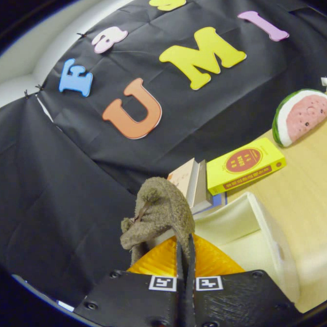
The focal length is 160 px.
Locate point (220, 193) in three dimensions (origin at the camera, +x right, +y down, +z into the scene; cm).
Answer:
(19.1, 12.0, 49.4)

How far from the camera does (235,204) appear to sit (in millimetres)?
244

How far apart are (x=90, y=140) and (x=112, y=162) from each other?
0.747 ft

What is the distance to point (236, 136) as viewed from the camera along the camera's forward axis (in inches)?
29.35

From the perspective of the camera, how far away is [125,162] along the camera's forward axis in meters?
0.96

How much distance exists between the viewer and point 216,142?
792 millimetres

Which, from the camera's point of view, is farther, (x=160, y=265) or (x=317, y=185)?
(x=317, y=185)

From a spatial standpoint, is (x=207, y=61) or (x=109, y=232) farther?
(x=109, y=232)

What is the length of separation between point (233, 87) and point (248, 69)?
0.15m

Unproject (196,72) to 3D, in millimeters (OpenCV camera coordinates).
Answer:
(140, -517, 631)

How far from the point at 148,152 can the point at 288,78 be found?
37.28 inches

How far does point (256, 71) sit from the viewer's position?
540mm

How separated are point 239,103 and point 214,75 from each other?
212 millimetres

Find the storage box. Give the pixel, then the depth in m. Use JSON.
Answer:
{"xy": [264, 230], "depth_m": 0.156}

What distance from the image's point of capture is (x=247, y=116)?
67.7 cm

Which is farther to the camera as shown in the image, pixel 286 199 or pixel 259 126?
pixel 259 126

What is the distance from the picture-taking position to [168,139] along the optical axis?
0.85m

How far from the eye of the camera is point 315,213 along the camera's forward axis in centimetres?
20.9

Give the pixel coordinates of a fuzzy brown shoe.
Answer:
[158, 216]
